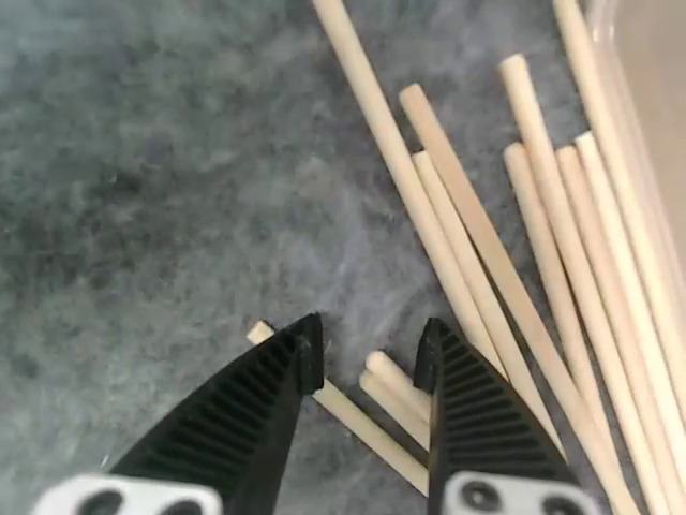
Judging from the image, how far is the chopsticks at 482,247 from the spot at 402,207 in cm?
about 2.3 cm

How much distance separates the camera from the spot at 108,323 in cm?
about 10.9 cm

Need depth of the chopsticks at 482,247 from the camera. Answer in cm.
about 12.1 cm

Where along the depth axis is the spot at 402,207, counting from the camera in cm?
about 11.8 cm

Report the point-to-point distance between the spot at 630,239 and the spot at 123,476. Answer in cm.
about 12.3 cm

Tell me the distance from the viewpoint to the spot at 630,239. Answer in cm.
about 12.4 cm

Checking: how far is the spot at 507,63 from my camera right now in cm?
about 11.6 cm

Along the viewing direction, how far away is the spot at 506,274 in cm?
about 12.4 cm

